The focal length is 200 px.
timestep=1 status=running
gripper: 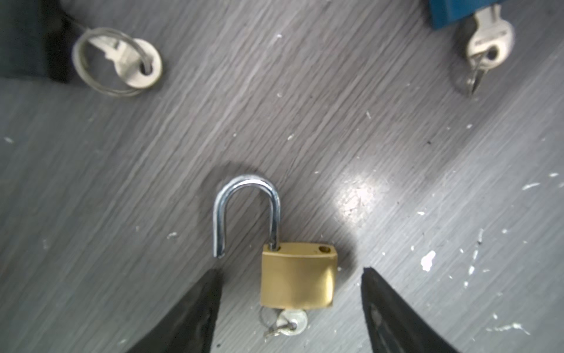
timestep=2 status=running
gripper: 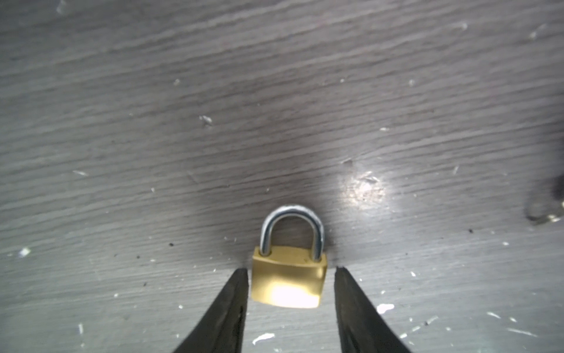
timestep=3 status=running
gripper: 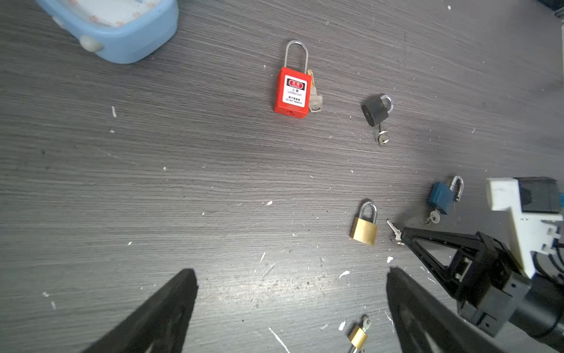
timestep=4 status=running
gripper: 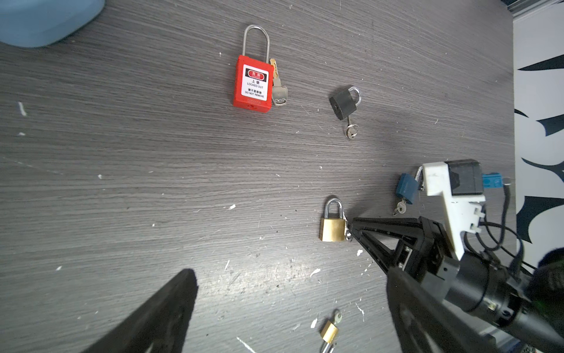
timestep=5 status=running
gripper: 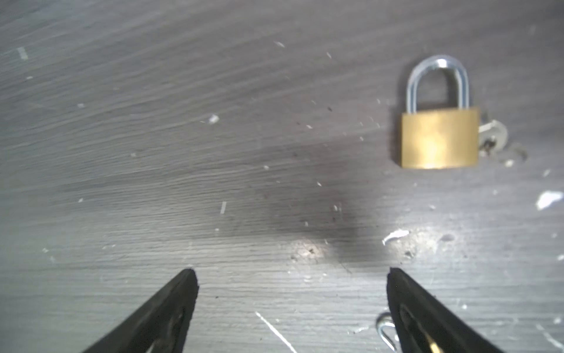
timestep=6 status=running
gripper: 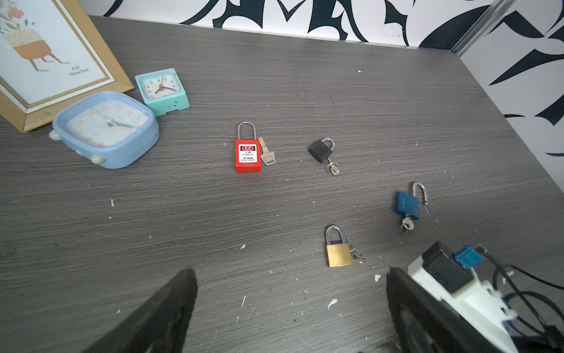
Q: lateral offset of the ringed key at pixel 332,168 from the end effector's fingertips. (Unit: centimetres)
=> right 7.9 centimeters
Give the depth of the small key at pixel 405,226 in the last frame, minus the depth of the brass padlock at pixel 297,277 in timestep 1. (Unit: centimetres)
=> 23.0 centimeters
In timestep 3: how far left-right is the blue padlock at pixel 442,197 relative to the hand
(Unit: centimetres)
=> right 23.8 centimeters
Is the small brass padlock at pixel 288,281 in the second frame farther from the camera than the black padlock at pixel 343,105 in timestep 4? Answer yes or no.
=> no
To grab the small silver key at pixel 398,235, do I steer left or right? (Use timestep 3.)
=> right
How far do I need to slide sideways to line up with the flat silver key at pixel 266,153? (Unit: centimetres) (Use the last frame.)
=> left 3.4 centimeters
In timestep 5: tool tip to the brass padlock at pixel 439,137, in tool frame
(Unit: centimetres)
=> right 7.7 centimeters, up 5.6 centimeters, forward 3.4 centimeters
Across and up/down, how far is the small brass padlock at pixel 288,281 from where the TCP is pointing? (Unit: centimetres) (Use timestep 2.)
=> right 0.0 centimeters, up 0.3 centimeters
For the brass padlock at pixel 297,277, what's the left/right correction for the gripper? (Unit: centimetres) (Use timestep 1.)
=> right 0.4 centimeters
